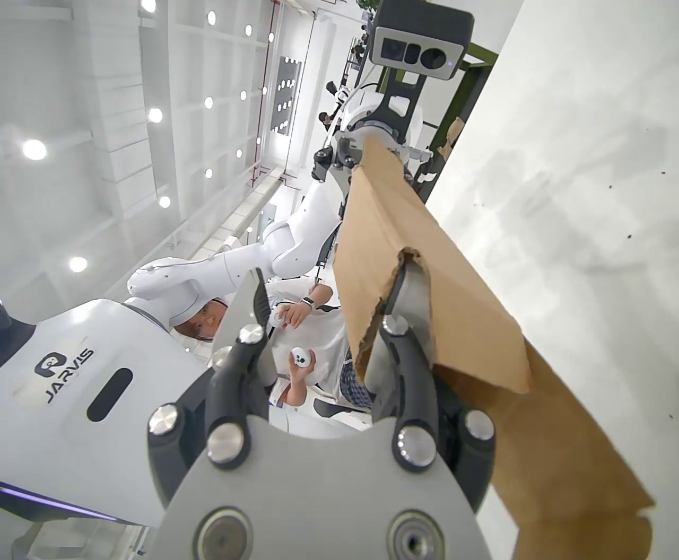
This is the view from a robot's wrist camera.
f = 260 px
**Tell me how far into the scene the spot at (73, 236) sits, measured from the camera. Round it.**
3.2 metres

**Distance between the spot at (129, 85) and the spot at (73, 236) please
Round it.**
2.3 metres

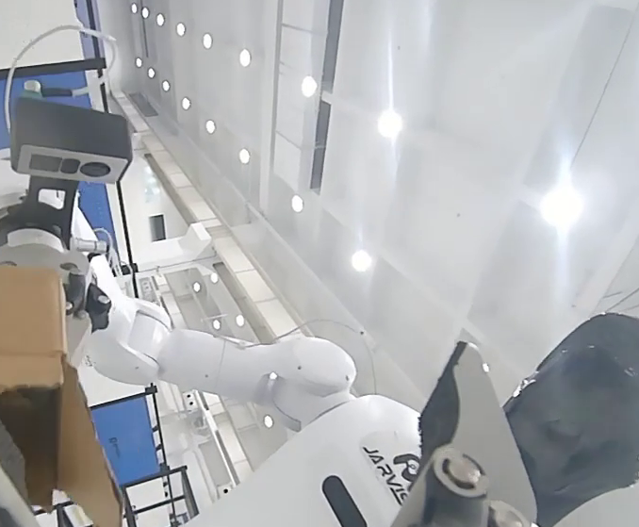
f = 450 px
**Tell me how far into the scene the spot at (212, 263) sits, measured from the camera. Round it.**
7.1 metres

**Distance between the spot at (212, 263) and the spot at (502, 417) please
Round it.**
7.2 metres

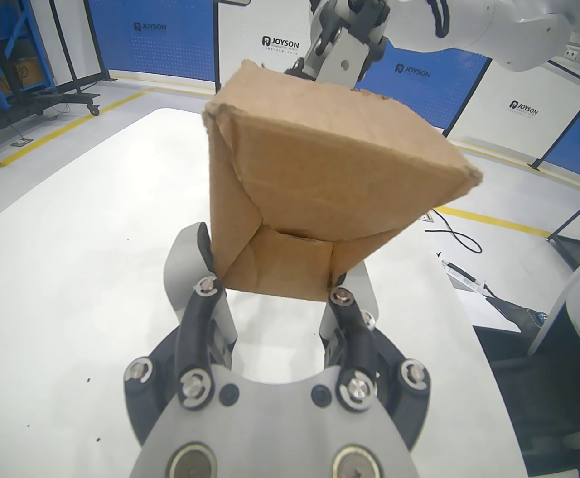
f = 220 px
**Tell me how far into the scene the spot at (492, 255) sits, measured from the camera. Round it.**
1.3 metres

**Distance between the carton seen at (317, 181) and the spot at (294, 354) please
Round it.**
0.2 metres

